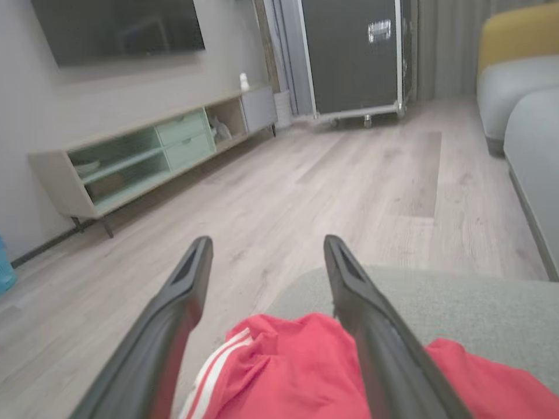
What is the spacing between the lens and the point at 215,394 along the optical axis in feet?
0.615

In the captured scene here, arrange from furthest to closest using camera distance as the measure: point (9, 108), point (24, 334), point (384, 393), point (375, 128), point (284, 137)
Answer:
1. point (284, 137)
2. point (375, 128)
3. point (9, 108)
4. point (24, 334)
5. point (384, 393)

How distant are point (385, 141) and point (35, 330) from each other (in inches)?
85.64

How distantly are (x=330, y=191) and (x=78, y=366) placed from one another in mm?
1258

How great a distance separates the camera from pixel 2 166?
135.8 centimetres

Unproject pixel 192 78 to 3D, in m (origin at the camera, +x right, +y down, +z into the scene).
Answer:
(-0.736, -1.110, 2.402)

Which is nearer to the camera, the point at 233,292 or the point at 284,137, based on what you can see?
the point at 233,292

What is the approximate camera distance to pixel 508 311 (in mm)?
269

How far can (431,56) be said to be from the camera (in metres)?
2.949

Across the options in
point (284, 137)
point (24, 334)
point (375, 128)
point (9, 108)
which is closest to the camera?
point (24, 334)

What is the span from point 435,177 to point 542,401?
1424mm

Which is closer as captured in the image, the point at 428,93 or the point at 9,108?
the point at 9,108

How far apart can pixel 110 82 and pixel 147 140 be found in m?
0.468

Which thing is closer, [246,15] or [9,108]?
[9,108]

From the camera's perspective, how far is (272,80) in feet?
10.169

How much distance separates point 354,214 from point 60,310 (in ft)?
4.087

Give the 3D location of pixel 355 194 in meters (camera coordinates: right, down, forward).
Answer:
(0.373, -0.075, 1.426)

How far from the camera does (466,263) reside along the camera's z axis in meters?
0.869

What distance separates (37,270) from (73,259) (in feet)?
0.602

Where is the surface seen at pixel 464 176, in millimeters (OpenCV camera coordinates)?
(874, -158, 1370)

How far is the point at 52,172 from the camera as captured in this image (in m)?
1.398

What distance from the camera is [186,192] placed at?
1.946 meters

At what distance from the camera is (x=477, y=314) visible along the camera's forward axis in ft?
0.890
